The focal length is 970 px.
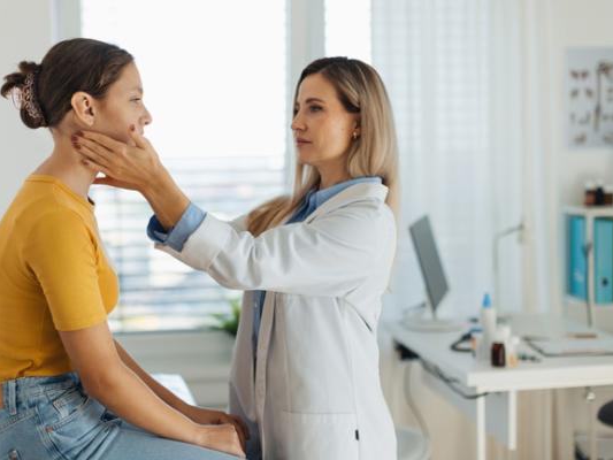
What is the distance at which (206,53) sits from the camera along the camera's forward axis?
3694 millimetres

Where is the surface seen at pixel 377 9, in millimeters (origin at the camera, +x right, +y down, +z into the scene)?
(264, -815, 3598)

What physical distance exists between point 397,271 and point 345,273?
1888mm

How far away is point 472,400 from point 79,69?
74.9 inches

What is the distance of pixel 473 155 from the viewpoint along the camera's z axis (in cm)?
373

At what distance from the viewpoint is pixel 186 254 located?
5.47 ft

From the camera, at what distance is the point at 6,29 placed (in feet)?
11.1

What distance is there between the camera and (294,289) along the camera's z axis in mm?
1806

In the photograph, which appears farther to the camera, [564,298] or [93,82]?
[564,298]

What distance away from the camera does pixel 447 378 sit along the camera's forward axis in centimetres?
329

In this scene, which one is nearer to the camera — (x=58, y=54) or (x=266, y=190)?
(x=58, y=54)

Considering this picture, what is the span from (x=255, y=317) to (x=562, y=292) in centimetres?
222

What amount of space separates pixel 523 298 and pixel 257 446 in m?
2.06

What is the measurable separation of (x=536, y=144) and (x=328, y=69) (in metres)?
1.85

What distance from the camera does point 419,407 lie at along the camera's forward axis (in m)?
3.83

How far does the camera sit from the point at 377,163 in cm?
207

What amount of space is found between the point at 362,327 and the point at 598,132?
7.55ft

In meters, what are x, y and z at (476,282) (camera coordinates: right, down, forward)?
(0.66, 0.20, 3.78)

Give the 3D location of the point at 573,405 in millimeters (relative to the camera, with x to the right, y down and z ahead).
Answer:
(1088, 715, 3977)

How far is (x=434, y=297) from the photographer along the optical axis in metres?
3.35

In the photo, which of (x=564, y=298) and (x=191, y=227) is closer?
(x=191, y=227)
